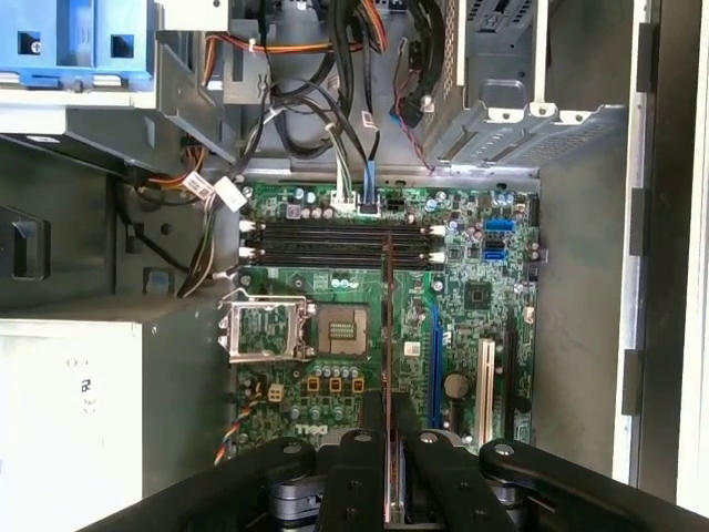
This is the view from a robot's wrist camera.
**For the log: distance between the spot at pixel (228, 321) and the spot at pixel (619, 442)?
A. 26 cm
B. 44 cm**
A

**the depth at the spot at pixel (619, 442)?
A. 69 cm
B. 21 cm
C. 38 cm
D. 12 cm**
B

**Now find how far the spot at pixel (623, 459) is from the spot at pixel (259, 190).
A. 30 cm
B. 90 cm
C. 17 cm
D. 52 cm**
A

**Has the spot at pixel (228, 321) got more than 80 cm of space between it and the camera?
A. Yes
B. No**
B

